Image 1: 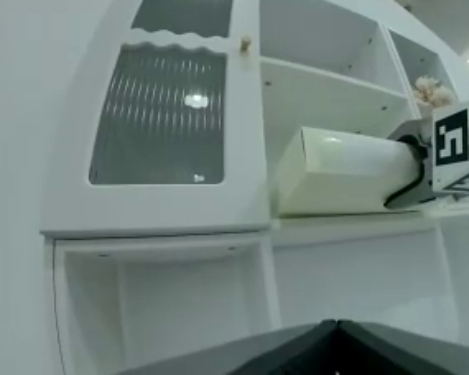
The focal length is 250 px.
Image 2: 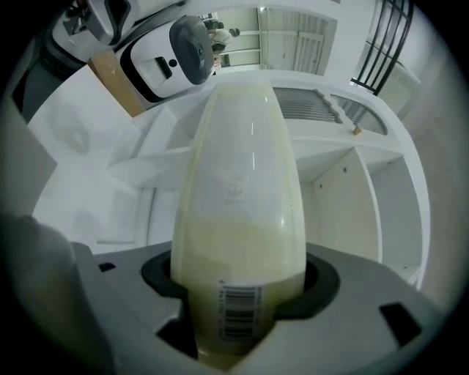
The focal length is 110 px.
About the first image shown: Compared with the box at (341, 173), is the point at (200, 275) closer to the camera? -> Nope.
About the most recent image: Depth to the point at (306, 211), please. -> Around 32.9 cm.
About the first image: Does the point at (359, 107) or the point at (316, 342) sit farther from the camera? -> That's the point at (359, 107).
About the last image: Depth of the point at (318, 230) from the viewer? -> About 29.9 cm from the camera.
